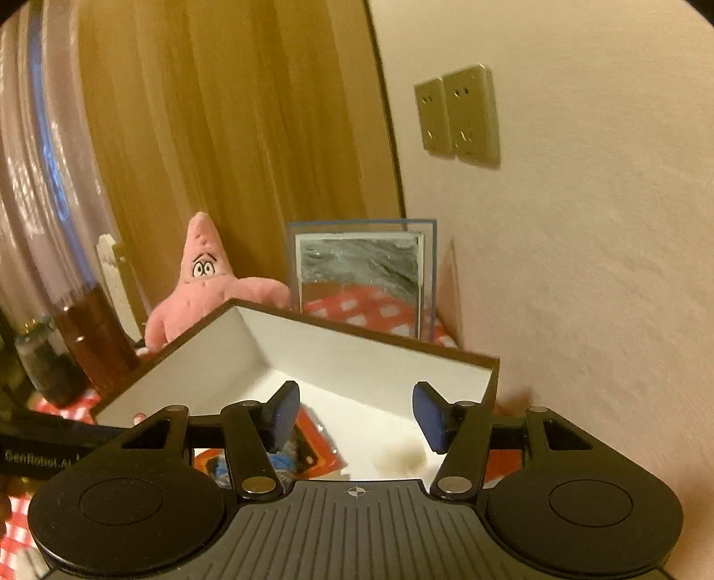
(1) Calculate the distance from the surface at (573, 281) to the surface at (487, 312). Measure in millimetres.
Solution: 154 millimetres
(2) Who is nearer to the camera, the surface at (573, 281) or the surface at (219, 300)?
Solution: the surface at (573, 281)
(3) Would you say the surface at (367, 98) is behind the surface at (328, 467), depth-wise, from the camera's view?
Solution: yes
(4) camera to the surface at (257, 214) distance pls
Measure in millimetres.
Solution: 521 millimetres
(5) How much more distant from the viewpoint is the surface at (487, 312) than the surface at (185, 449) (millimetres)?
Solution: 274 millimetres
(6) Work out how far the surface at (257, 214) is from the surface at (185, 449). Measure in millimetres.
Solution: 505 millimetres
